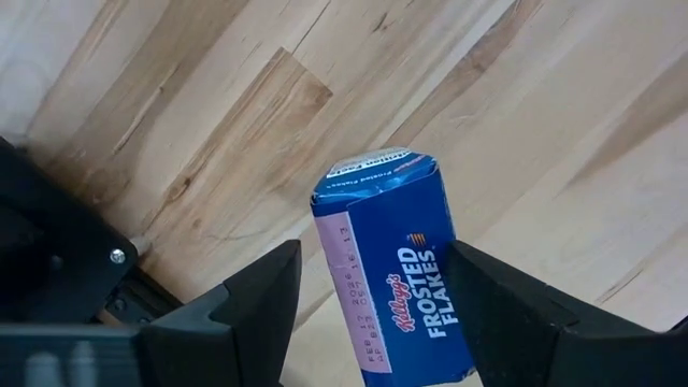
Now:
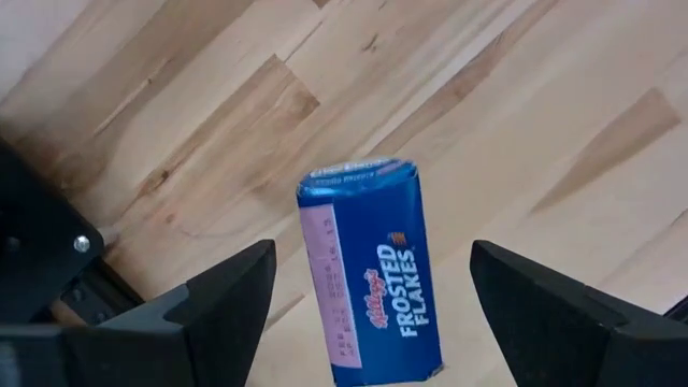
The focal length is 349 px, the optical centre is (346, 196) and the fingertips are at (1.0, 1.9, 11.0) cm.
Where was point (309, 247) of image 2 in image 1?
[327, 256]
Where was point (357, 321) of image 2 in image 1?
[383, 327]
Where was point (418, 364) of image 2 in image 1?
[449, 365]
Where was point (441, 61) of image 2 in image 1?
[457, 33]
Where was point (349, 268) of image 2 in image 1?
[370, 274]
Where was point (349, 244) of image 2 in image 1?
[369, 249]
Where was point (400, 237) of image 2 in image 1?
[420, 237]
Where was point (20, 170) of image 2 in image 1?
[54, 191]
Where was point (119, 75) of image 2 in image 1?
[132, 87]
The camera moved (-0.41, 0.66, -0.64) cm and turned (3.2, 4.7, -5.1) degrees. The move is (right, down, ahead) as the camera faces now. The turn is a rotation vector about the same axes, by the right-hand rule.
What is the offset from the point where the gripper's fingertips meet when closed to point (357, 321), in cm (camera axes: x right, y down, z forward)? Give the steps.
In image 1: (383, 327)
Lens distortion: small
With the camera's turn undone = (383, 327) rotated by (-3.2, -4.7, 5.1) degrees = (342, 351)
Disparity in y = 351 − 321 = 30 px
Pixels from centre = 351 − 196 = 155 px
Depth = (focal length × move down − pixels from centre × move ahead) / disparity = (349 × 0.66 − 155 × (-0.64)) / 30 = (230.34 − (-99.2)) / 30 = 329.54 / 30 = 11.0 cm
Right of the camera = (x − centre x) × depth / focal length = (357 − 346) × 11.0 / 349 = 0.3 cm
Down from the camera = (y − centre y) × depth / focal length = (321 − 196) × 11.0 / 349 = 3.9 cm
Offset = (right, down, depth) − fingertips = (0.3, 3.9, 11.0) − (1.0, 1.9, 11.0) = (-0.7, 2.0, 0.0) cm
Would the fingertips close on that exact spot? no
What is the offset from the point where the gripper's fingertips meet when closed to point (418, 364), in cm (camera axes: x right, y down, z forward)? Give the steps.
In image 1: (449, 365)
Lens distortion: small
With the camera's turn undone = (449, 365) rotated by (-3.2, -4.7, 5.1) degrees = (405, 394)
Disparity in y = 394 − 364 = 30 px
Pixels from centre = 394 − 196 = 198 px
Depth = (focal length × move down − pixels from centre × move ahead) / disparity = (349 × 0.66 − 198 × (-0.64)) / 30 = (230.34 − (-126.72)) / 30 = 357.06 / 30 = 11.9 cm
Right of the camera = (x − centre x) × depth / focal length = (418 − 346) × 11.9 / 349 = 2.5 cm
Down from the camera = (y − centre y) × depth / focal length = (364 − 196) × 11.9 / 349 = 5.7 cm
Offset = (right, down, depth) − fingertips = (2.5, 5.7, 11.9) − (1.0, 1.9, 11.0) = (1.5, 3.8, 0.9) cm
Would the fingertips close on that exact spot? no
